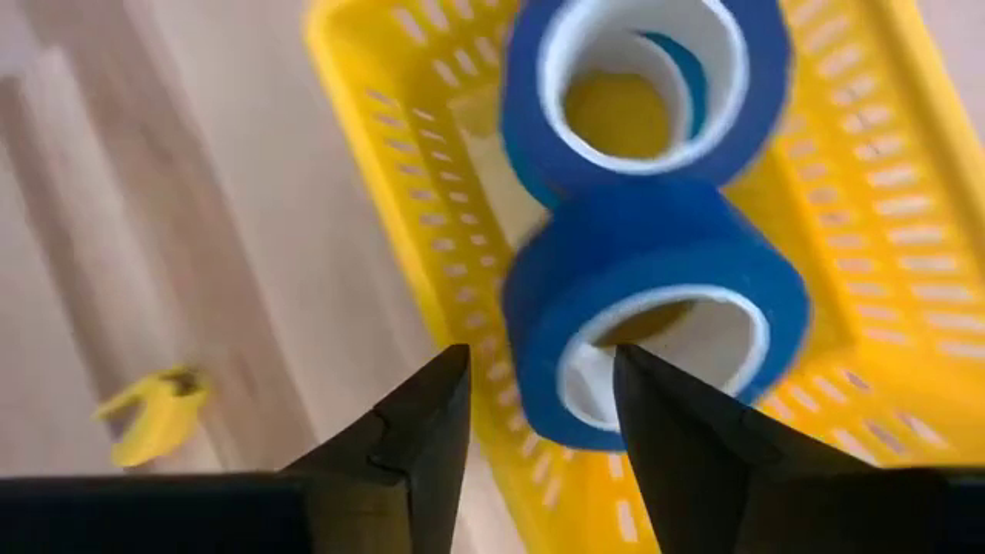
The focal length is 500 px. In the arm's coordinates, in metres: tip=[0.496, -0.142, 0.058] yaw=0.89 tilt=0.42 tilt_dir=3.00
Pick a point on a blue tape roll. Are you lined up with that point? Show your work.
Blue tape roll: pixel (662, 293)
Going straight down, the gripper lands at: (548, 363)
Error right in the image ≈ 0.022 m
Error up in the image ≈ 0.015 m
Image right, in the arm's axes = (cos(yaw), sin(yaw)) = (cos(0.89), sin(0.89)) = (0.629, 0.777)
Image up, in the arm's axes = (-sin(yaw), cos(yaw)) = (-0.777, 0.629)
Move = error right · image right + error up · image up = 0.022 · (0.629, 0.777) + 0.015 · (-0.777, 0.629) = (0.002, 0.027) m
New position = tip + move = (0.496, -0.142) + (0.002, 0.027) = (0.498, -0.115) m
Distance to move = √(0.002² + 0.027²) = 0.027 m
Lined up (within 0.02 m)? 0.027 ≥ 0.02, so no
